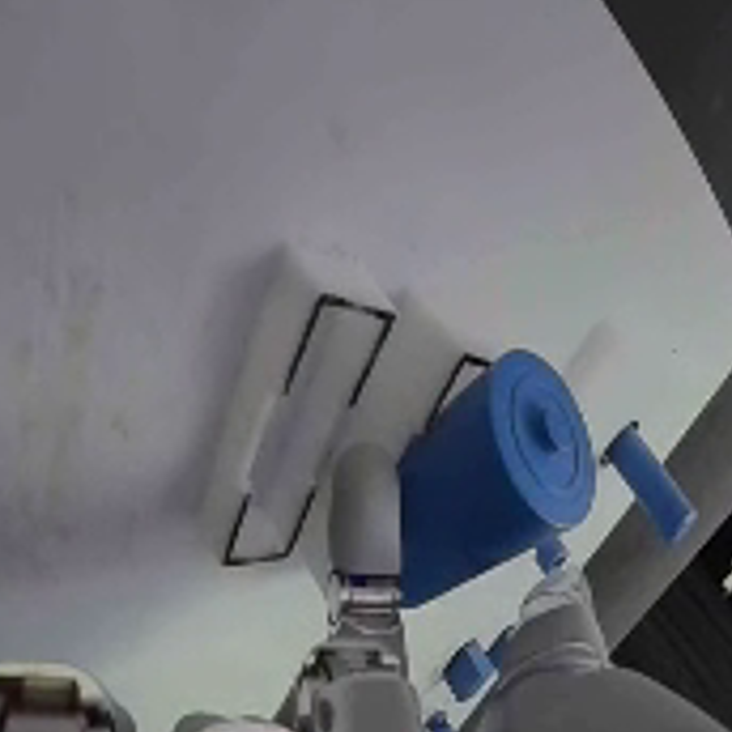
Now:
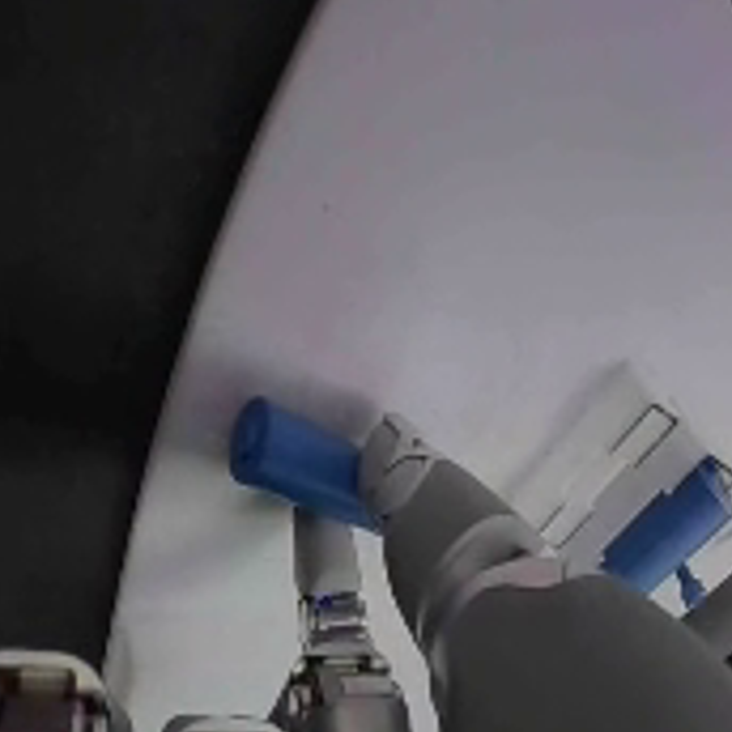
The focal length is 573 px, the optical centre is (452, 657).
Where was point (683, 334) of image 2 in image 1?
[377, 189]
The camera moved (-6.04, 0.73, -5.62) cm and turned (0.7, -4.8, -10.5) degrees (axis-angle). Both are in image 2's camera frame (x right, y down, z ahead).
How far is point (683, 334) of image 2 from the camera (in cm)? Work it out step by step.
Match in image 1: (377, 189)
Lens distortion: too large to triangulate
Depth by eye: about 14.9 cm
